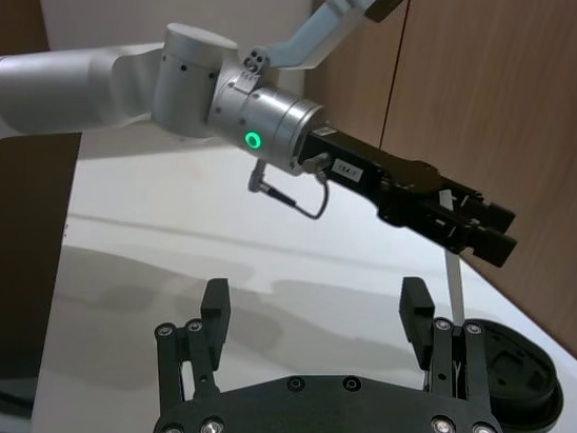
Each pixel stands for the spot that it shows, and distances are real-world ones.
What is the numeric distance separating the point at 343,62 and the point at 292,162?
0.614 m

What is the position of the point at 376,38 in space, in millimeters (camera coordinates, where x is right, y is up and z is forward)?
(154, 313, 716)

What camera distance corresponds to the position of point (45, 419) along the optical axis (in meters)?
0.330

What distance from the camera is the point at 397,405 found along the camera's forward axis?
0.108 meters

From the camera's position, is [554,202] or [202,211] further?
[202,211]

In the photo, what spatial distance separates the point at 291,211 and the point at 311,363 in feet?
0.886

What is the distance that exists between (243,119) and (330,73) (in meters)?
0.658

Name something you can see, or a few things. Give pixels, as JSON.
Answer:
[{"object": "straw", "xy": [456, 283]}]

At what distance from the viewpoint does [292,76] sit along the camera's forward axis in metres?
0.976

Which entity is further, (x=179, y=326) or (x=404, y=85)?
(x=404, y=85)

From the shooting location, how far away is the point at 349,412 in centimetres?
10.6

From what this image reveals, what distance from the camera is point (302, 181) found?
0.695 meters

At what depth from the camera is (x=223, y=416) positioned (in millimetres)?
106

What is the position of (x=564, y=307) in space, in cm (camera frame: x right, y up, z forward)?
(29.8, -9.8, 44.4)

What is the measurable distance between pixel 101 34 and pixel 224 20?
0.247 m

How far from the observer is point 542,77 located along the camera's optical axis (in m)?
0.431

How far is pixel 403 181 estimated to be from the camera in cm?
26.4
